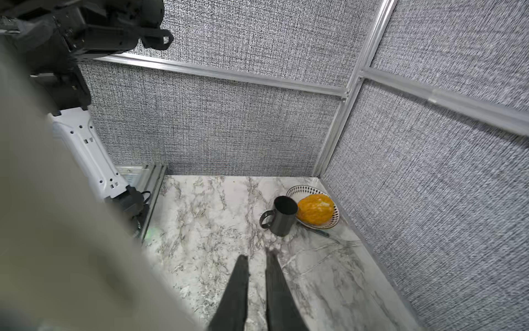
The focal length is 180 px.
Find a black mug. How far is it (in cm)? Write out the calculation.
Location: (282, 216)
Edges: (270, 231), (291, 198)
Size in the image = √((291 - 270)² + (231 - 198)²) = 39 px
Physical size ≈ 12.3 cm
Distance = focal length · physical size / size in the image = 180 · 12.3 / 39 = 56.8 cm
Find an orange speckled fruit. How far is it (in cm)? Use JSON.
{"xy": [314, 213], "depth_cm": 64.5}
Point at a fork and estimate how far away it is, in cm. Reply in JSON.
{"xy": [352, 243], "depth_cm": 64.4}
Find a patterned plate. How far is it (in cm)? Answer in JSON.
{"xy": [303, 189], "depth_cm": 78.9}
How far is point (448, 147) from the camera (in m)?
0.476
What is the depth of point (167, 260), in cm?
49.1
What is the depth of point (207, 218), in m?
0.621
